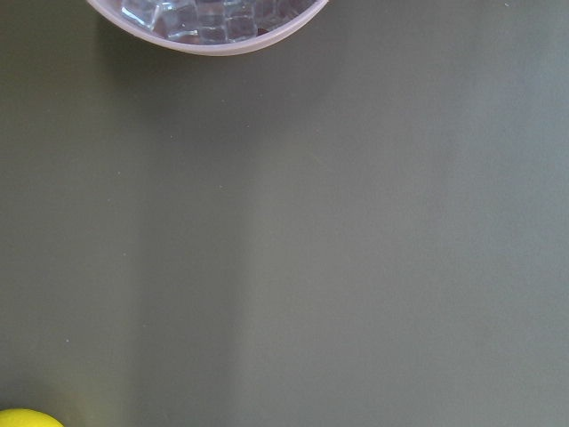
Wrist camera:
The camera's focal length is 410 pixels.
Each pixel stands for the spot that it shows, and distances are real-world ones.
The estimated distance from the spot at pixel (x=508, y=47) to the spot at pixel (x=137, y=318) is 38 cm.
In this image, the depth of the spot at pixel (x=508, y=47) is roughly 32 cm.
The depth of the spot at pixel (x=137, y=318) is 36 cm.
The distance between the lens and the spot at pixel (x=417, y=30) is 32 cm.
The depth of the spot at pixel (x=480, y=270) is 34 cm.
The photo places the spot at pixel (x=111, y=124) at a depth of 34 cm.
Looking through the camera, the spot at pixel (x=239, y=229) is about 34 cm away.
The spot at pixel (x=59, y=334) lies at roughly 36 cm from the camera.
